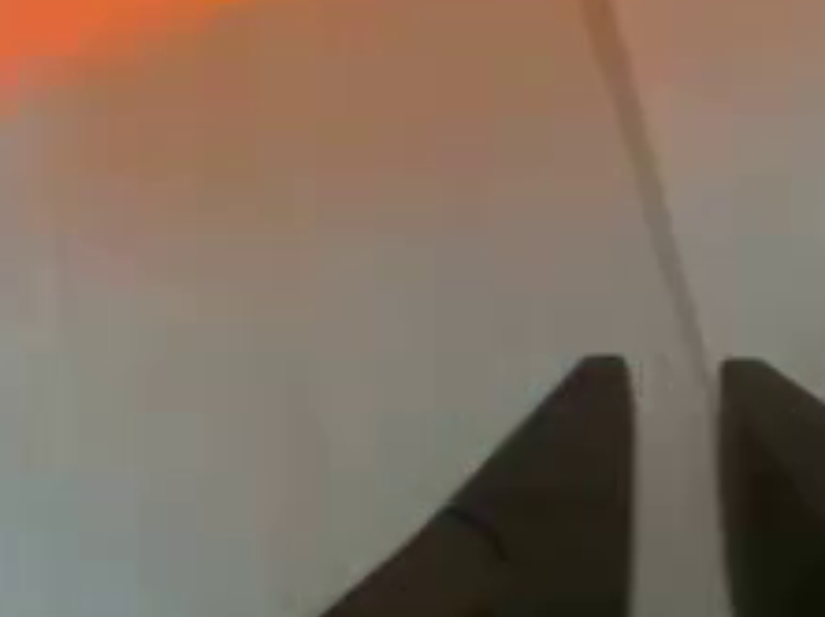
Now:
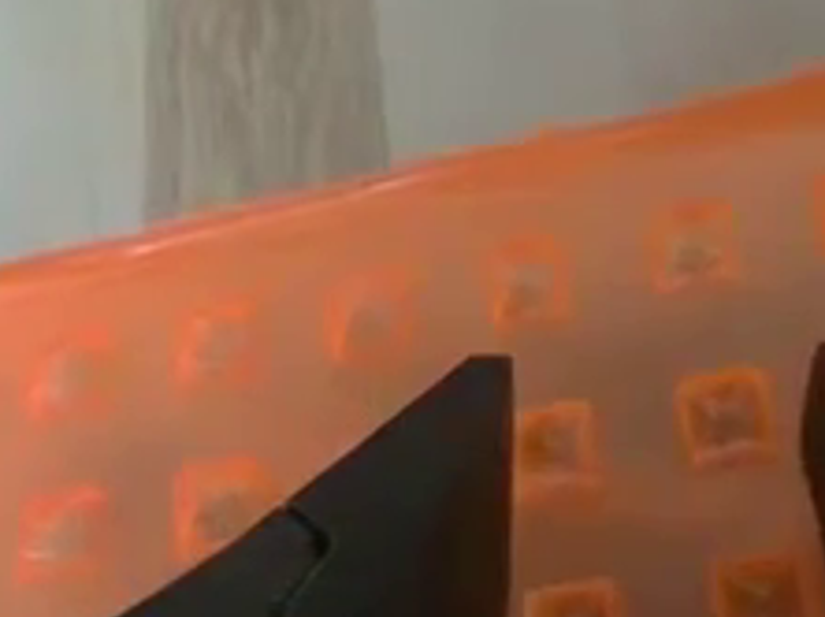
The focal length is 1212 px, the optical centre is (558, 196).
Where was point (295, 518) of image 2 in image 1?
on the gripper
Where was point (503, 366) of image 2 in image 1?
on the gripper
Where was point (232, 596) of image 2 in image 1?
on the gripper
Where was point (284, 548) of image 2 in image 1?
on the gripper
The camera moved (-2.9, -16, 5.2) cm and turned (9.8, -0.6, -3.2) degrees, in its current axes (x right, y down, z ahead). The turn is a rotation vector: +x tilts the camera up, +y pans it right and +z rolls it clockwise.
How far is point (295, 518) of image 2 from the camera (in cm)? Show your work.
In image 1: it moves with the camera, so can't triangulate
Depth by eye ≈ 7.2 cm
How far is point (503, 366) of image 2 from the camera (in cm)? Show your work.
In image 1: it moves with the camera, so can't triangulate
Depth by eye ≈ 10.3 cm
